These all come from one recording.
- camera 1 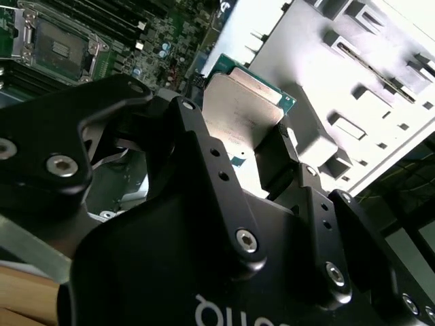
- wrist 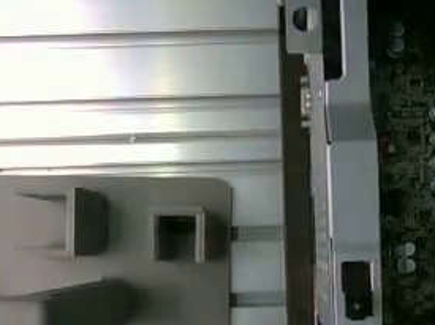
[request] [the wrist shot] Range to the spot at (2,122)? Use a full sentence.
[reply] The depth at the spot at (2,122) is 40.2 cm.
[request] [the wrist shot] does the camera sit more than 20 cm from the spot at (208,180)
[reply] yes
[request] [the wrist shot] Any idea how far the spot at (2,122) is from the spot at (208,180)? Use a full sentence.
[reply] The spot at (2,122) and the spot at (208,180) sit about 13.0 cm from each other.
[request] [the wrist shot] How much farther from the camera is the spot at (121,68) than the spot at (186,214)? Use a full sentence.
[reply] Compared with the spot at (186,214), the spot at (121,68) is farther from the lens by 5.8 cm.
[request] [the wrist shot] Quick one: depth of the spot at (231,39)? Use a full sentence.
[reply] In camera coordinates, the spot at (231,39) has a depth of 39.1 cm.
